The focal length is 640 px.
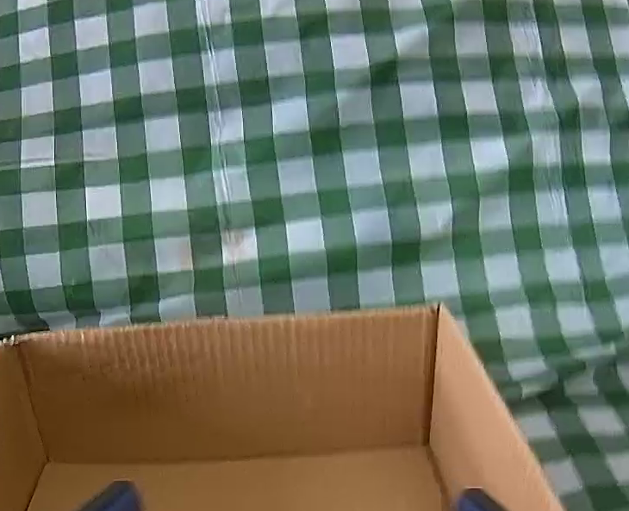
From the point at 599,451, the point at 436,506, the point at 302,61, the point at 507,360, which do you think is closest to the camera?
the point at 436,506

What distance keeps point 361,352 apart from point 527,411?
0.18 meters

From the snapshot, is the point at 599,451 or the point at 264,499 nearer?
the point at 264,499

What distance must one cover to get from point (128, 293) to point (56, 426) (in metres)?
0.19

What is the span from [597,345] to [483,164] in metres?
0.20

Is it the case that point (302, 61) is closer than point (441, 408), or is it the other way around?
point (441, 408)

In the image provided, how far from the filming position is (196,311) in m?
0.58

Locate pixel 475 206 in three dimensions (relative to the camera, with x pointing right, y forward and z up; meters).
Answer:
(0.152, 0.600, 0.049)

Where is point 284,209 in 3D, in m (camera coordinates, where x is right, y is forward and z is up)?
(-0.027, 0.597, 0.043)

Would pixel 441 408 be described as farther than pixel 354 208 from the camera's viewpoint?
No

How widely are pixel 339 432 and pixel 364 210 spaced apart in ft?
0.81

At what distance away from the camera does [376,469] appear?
393 mm

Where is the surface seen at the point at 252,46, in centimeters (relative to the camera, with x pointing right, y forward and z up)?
(-5.7, 58.9, 20.0)

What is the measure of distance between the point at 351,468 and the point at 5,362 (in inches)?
9.06

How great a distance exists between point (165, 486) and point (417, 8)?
0.48 m

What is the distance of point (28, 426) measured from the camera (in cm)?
38.4

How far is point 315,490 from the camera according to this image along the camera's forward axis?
0.38 meters

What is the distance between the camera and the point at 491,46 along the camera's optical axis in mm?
597

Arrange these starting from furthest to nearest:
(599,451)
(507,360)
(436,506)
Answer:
(507,360), (599,451), (436,506)

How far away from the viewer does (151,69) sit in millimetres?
590

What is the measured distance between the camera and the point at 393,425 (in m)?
0.41

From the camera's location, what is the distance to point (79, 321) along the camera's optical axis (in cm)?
58.3

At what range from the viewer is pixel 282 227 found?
23.40 inches
